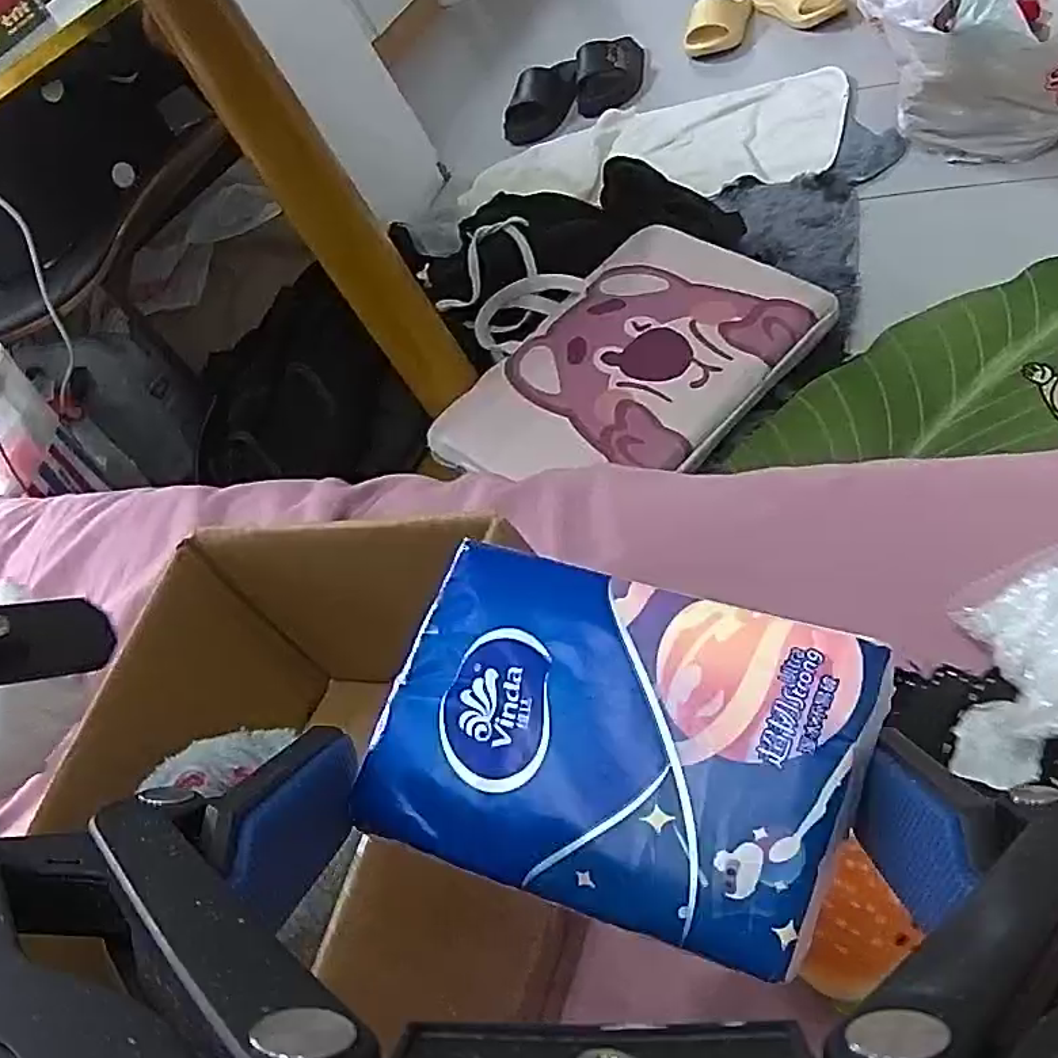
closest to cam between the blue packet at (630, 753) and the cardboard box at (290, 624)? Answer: blue packet
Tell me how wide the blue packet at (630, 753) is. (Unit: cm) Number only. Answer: 4.3
